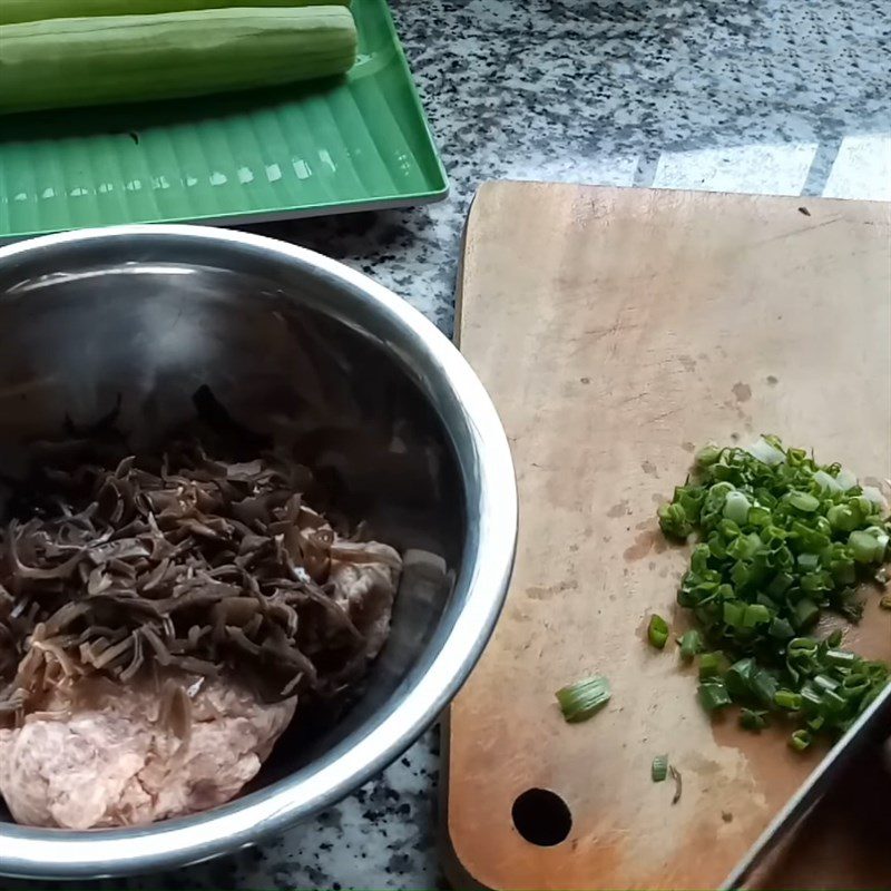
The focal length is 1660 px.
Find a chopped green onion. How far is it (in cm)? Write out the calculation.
Location: (584, 698)
Opposite edges: (561, 711), (608, 684)
Size in the image = √((608 − 561)² + (711 − 684)²) = 54 px
True size ≈ 2.1 cm
Depth = focal length × true size / size in the image = 1660 × 2.1 / 54 = 64.6 cm
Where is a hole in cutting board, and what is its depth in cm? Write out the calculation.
Location: (541, 816)
Opposite edges: (517, 796), (565, 838)
Size in the image = √((565 − 517)² + (838 − 796)²) = 64 px
True size ≈ 2.3 cm
Depth = focal length × true size / size in the image = 1660 × 2.3 / 64 = 59.7 cm
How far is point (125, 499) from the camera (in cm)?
63.1
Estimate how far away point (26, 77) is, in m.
0.812
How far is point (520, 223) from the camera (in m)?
0.791
